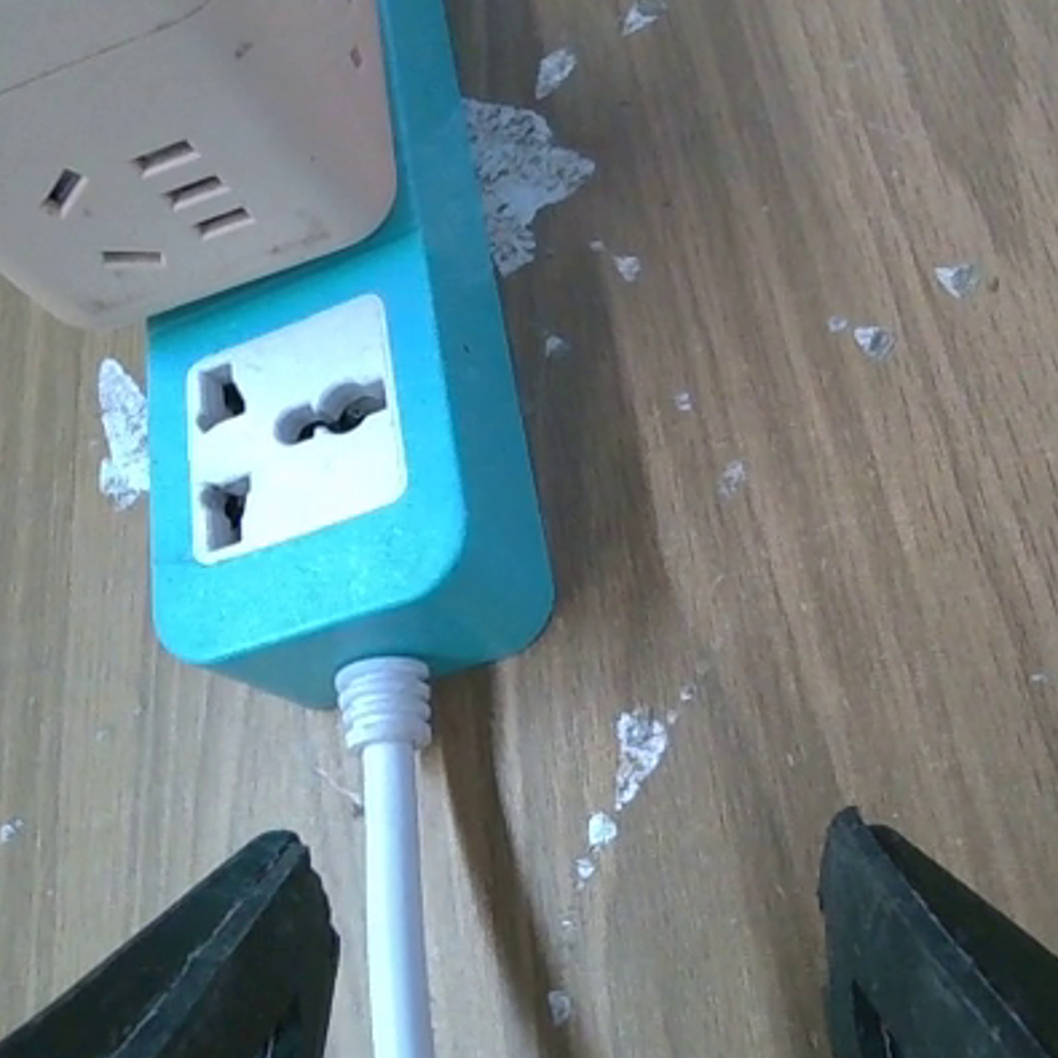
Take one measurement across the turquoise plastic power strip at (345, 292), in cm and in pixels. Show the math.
True size: about 5.5 cm
Edge pixels: (148, 330), (488, 265)
Size in pixels = sqrt((488 - 148)^2 + (330 - 265)^2) = 346 px
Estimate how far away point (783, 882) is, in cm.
13.6
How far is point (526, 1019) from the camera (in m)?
0.141
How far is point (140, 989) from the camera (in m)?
0.070
